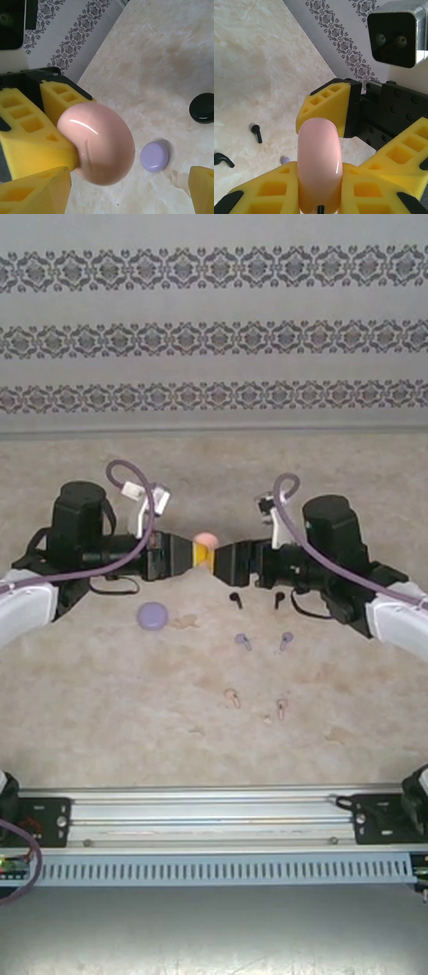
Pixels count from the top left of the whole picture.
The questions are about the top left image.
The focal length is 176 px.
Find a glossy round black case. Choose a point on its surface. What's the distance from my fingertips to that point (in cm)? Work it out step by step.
Where the fingertips would meet: at (130, 175), depth ≈ 9.3 cm
Glossy round black case: at (206, 108), depth ≈ 25.6 cm
Ahead = object depth − fingertip depth = 25.6 − 9.3 = 16.3 cm
Right of the fingertips ≈ 11.3 cm
Down from the fingertips ≈ -3.6 cm
Distance = √(ahead² + right² + down²) = √(16.3² + 11.3² + (-3.6)²) = 20.2 cm
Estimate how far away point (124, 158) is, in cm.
9.3
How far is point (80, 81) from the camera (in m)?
0.635
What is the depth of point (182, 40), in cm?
38.0
